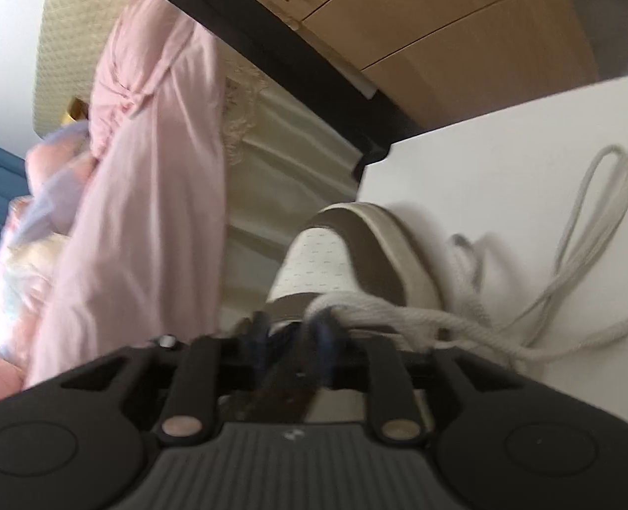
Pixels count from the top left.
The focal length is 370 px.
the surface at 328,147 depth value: 69.2 cm
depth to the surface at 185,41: 54.4 cm
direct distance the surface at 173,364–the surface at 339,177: 62.9 cm
